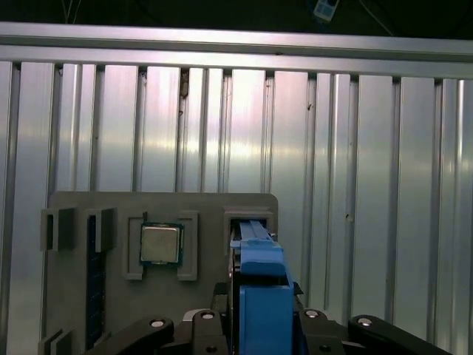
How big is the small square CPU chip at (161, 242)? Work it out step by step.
Real size ~ 3.4 cm
Opposite edges: (161, 223), (161, 263)
Apparent size = 263 - 223 = 40 px
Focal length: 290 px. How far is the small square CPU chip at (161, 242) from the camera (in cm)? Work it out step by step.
Depth = focal length * real size / apparent size = 290 * 3.4 / 40 = 24.6 cm
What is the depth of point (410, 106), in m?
0.274
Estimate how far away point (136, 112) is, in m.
0.276
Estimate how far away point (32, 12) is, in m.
1.131
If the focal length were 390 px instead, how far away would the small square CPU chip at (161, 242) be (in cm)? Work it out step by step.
Depth = focal length * real size / apparent size = 390 * 3.4 / 40 = 33.1 cm
